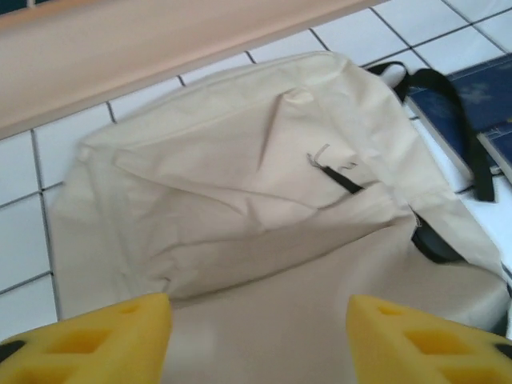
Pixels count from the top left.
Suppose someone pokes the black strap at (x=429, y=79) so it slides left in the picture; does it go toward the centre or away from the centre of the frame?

toward the centre

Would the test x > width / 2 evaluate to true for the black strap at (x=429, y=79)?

yes

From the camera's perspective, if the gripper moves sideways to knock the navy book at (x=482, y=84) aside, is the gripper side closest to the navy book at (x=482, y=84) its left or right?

right

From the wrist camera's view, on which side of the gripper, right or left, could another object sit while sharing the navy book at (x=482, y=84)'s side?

right

